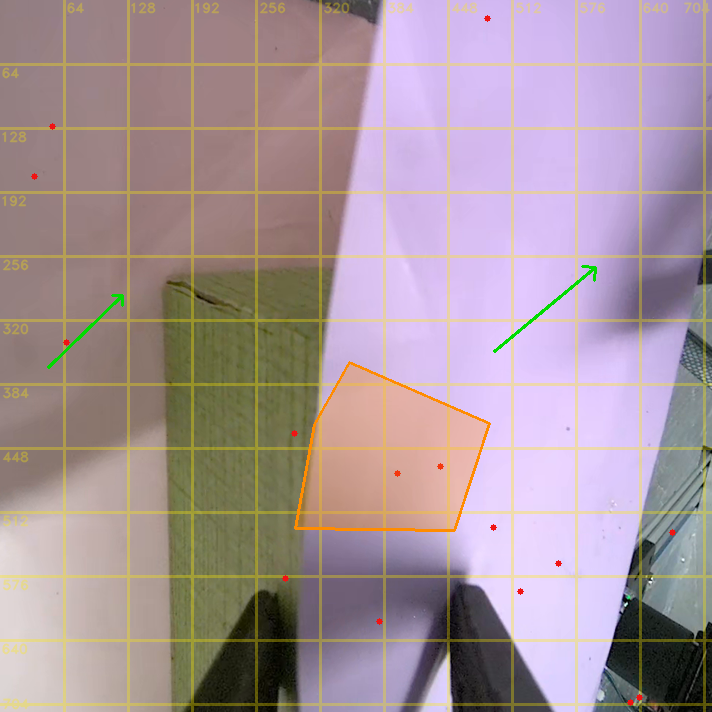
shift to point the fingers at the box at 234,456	1 in left and 1 in up.
